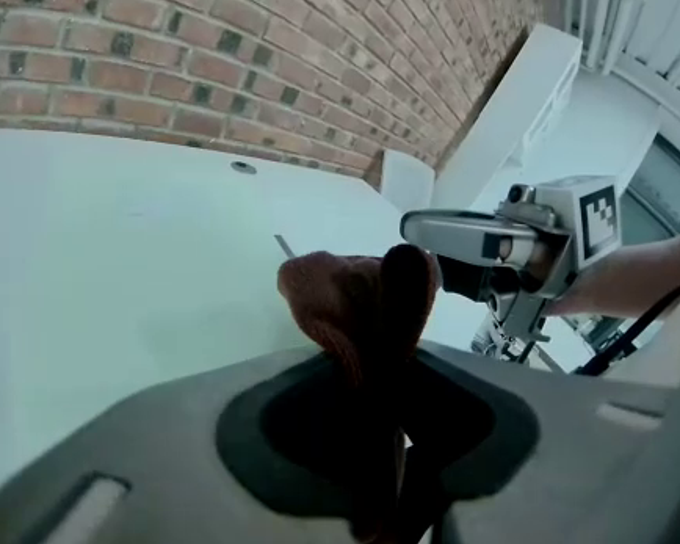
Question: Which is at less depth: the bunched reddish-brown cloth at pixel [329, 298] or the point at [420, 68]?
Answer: That's the bunched reddish-brown cloth at pixel [329, 298].

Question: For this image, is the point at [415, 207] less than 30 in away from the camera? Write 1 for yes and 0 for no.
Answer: 0

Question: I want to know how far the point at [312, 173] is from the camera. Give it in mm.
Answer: 646 mm or so.

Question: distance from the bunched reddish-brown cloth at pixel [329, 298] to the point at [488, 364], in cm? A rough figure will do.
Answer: Approximately 6 cm.

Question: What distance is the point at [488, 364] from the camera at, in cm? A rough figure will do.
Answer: I'd say 7 cm.

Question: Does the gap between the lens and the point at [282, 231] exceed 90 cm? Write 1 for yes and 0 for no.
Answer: 0

